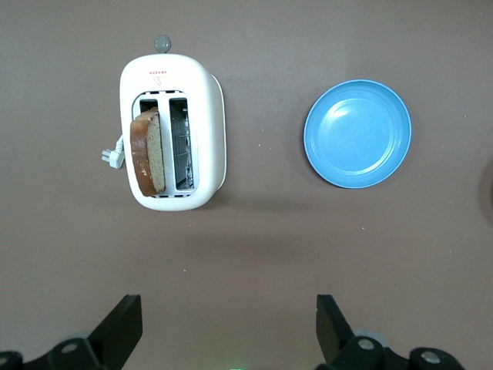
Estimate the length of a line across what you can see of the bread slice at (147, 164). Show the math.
Real size ~ 10.6 cm
Edges: (143, 112), (150, 195)
Apparent size = sqrt((150 - 143)**2 + (195 - 112)**2) = 83 px
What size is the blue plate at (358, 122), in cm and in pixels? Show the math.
Real size ~ 19.7 cm
Edges: (357, 80), (357, 187)
Apparent size = 187 - 80 = 107 px
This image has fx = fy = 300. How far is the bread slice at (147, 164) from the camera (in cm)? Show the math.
Depth = focal length * real size / apparent size = 300 * 10.6 / 83 = 38.3 cm
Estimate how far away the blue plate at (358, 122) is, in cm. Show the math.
Depth = focal length * real size / apparent size = 300 * 19.7 / 107 = 55.2 cm
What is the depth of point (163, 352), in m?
0.671
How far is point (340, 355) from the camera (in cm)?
10.1
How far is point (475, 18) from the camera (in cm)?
52.9
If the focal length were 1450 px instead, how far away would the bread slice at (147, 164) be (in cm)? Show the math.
Depth = focal length * real size / apparent size = 1450 * 10.6 / 83 = 185.2 cm
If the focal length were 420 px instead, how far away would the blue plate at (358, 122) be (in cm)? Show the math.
Depth = focal length * real size / apparent size = 420 * 19.7 / 107 = 77.3 cm
